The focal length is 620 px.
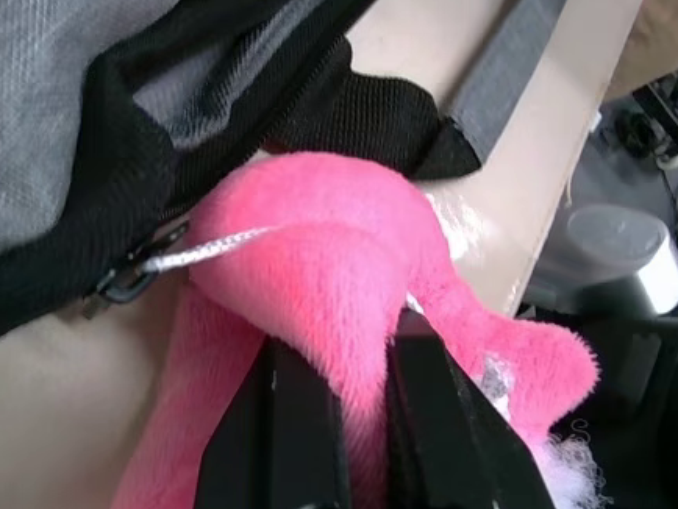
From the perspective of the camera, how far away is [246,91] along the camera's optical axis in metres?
0.129

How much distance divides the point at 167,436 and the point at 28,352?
3.7 centimetres

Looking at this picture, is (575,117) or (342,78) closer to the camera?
(342,78)

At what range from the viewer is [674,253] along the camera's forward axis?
386mm

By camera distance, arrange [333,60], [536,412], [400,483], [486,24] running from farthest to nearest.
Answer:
[486,24], [333,60], [536,412], [400,483]

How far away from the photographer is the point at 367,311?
7.4cm

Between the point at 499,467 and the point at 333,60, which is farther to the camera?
the point at 333,60

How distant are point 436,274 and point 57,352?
7.1cm

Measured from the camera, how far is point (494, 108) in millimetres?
189

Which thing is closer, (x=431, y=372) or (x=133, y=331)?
(x=431, y=372)

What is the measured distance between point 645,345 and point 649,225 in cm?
14.8

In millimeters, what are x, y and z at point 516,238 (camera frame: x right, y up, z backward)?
(56, 5, -201)

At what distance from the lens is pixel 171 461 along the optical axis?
87 mm

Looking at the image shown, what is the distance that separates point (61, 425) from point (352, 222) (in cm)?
6.6

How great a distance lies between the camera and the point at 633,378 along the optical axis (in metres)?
0.274

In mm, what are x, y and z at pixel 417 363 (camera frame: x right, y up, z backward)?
(9, -13, -74)

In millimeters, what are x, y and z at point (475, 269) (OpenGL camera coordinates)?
(40, -4, -188)

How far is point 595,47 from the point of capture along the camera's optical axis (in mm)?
249

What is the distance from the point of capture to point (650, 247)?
0.383 m

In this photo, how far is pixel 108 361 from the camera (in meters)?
0.114

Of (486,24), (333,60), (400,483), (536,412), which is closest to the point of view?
(400,483)

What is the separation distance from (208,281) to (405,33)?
0.436ft

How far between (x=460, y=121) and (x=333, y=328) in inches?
4.53
